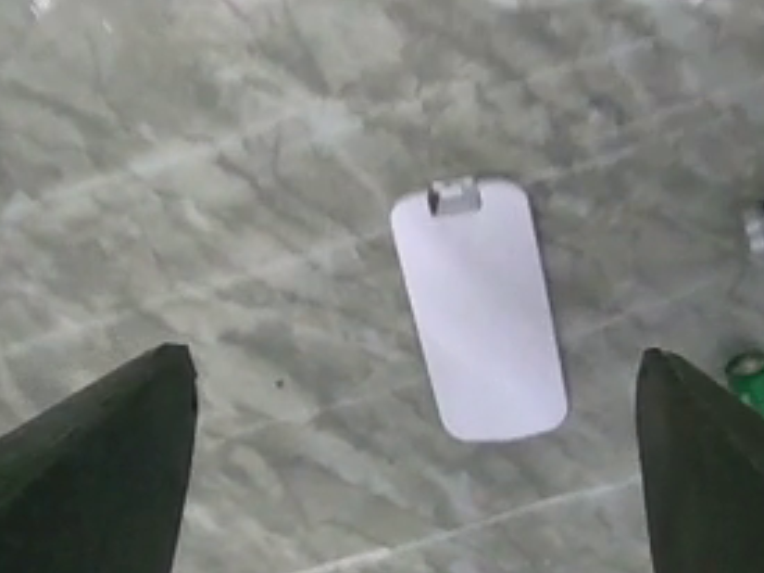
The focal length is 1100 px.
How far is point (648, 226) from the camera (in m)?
0.218
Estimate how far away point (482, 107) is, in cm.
21.1
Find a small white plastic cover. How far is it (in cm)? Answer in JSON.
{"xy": [473, 273], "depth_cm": 21.9}
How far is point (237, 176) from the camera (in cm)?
22.1
